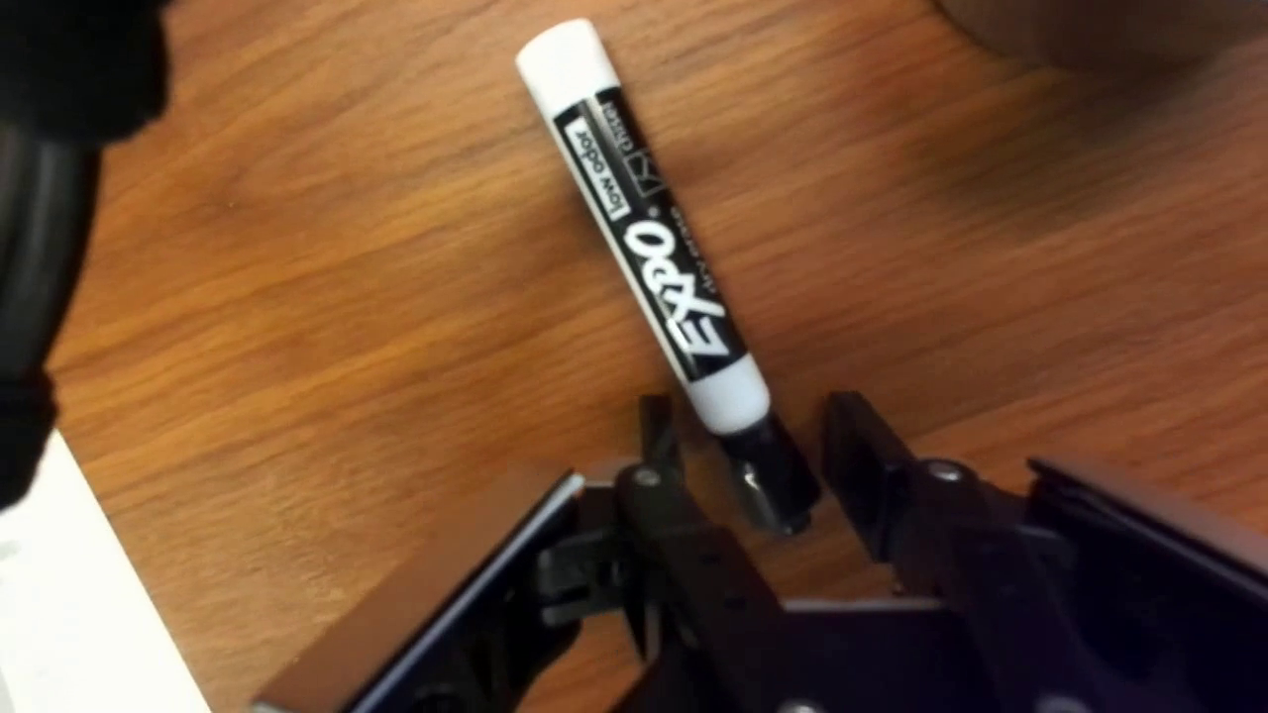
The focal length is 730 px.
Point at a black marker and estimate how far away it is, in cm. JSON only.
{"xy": [673, 287], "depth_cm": 15.5}
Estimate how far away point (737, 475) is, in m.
0.17
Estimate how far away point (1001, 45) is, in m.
0.15
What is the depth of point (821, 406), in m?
0.17
